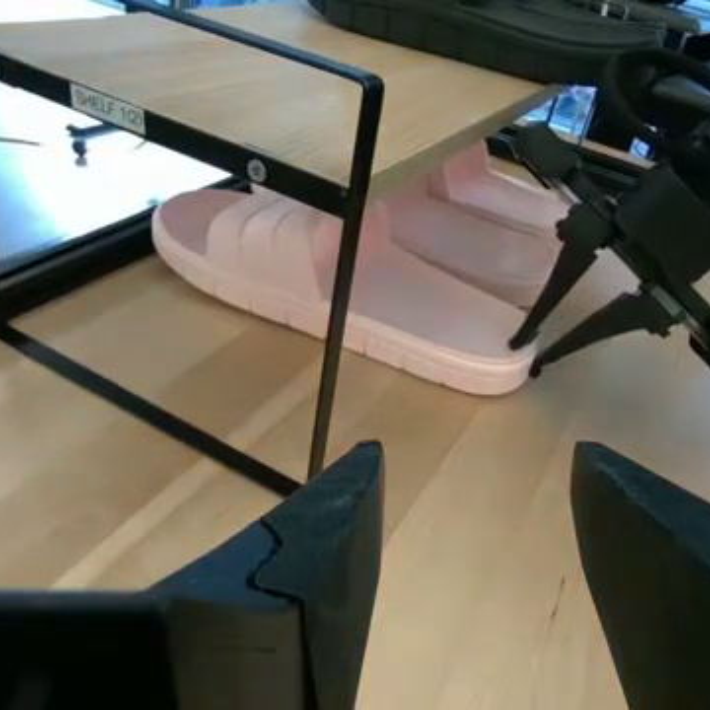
Gripper-to-black slide at (541, 40) alignment offset, please. Answer: right by 0.065 metres and up by 0.105 metres
If I wanted my jaws lined up with the pink slide at (247, 245), how far would I slide sideways? Answer: left by 0.111 metres
After going 0.58 metres forward, am I still short of the black slide at (541, 40)? True or false? Answer: false
How far does the TCP still need to travel forward to reach the level of the pink slide at (247, 245)? Answer: 0.297 metres
